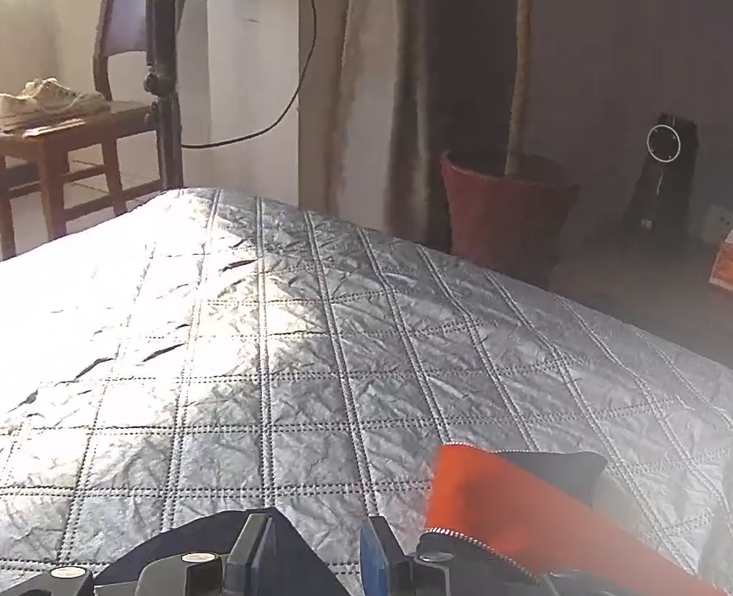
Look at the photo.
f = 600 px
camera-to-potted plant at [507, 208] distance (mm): 957
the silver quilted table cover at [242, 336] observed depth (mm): 426
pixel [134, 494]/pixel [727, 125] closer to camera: pixel [134, 494]
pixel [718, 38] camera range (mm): 969
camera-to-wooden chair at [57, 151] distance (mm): 1120
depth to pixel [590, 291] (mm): 888
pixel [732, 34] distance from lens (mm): 948
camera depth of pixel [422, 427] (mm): 346
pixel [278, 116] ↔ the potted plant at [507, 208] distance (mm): 509
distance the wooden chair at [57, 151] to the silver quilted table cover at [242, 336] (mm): 952
